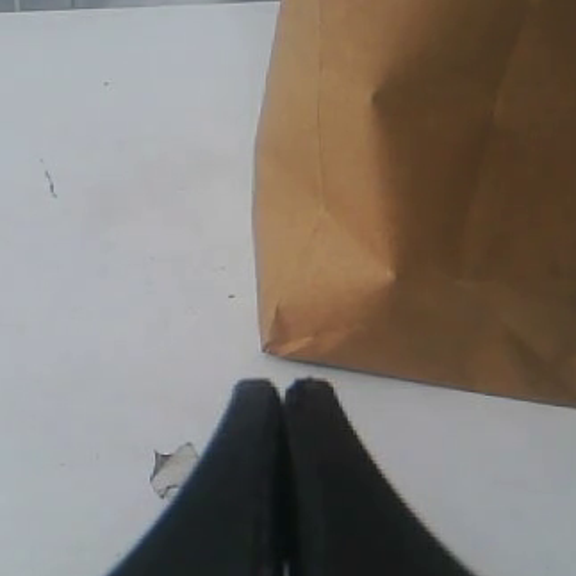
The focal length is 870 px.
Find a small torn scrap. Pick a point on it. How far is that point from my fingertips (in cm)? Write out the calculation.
Where the fingertips would meet: pixel (280, 444), depth ~ 12.0 cm
Small torn scrap: pixel (173, 468), depth ~ 31.9 cm
Forward = object depth - fingertip depth = 31.9 - 12.0 = 19.9 cm
Right of the fingertips ~ -3.6 cm
Down from the fingertips ~ 6.2 cm
Straight-line distance = sqrt(forward**2 + right**2 + down**2) = sqrt(19.9**2 + (-3.6)**2 + 6.2**2) = 21.2 cm
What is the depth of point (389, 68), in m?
0.282
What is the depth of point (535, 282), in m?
0.325
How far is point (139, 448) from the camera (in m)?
0.327
